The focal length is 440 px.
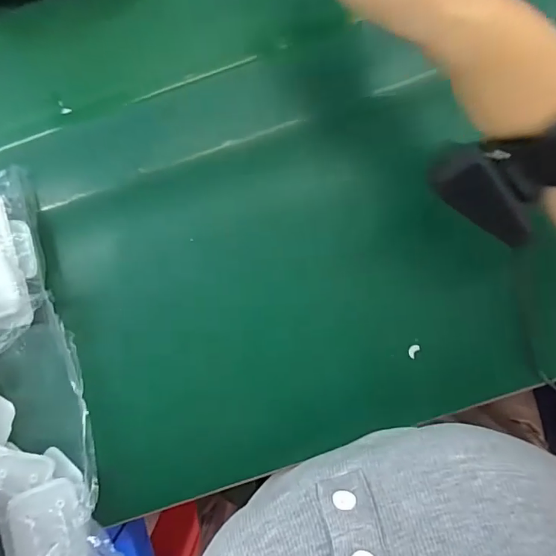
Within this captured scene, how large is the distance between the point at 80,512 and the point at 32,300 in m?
0.16

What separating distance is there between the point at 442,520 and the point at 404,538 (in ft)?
0.06

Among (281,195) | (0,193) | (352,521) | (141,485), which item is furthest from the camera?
(281,195)

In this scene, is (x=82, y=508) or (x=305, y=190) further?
(x=305, y=190)

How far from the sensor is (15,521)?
0.938 feet

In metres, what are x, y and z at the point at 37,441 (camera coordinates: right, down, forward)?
(-0.184, 0.125, 0.325)

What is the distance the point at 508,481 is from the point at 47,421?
0.31m

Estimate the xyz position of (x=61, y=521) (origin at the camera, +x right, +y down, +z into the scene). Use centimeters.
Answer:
(-15.4, 17.3, 29.9)

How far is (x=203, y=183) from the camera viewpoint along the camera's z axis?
35.7cm

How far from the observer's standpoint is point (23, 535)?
287mm

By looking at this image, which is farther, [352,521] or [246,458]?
[246,458]

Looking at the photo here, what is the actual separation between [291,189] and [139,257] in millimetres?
139

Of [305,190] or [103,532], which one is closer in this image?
[103,532]

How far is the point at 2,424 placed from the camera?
316mm

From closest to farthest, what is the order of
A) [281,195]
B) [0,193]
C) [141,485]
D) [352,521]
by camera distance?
[352,521] < [0,193] < [141,485] < [281,195]

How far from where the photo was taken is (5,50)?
0.33 meters

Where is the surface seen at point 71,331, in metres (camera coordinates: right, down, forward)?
(-0.152, 0.040, 0.316)

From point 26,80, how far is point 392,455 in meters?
0.38

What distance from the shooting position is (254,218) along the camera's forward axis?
377mm

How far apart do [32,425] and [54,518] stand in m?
0.07

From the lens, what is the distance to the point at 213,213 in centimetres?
36.3

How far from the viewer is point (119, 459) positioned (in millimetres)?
325

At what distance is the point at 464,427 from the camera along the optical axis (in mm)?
243
